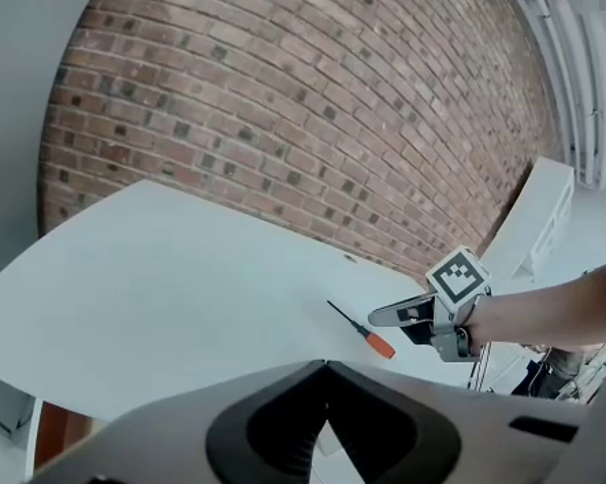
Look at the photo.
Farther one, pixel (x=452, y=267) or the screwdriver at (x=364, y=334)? It's the screwdriver at (x=364, y=334).
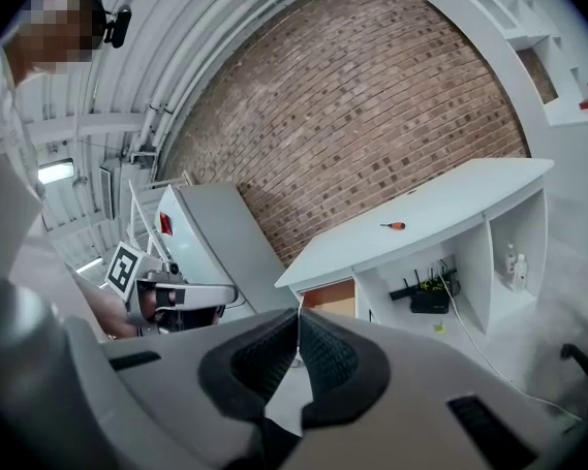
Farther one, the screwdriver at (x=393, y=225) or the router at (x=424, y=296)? It's the router.
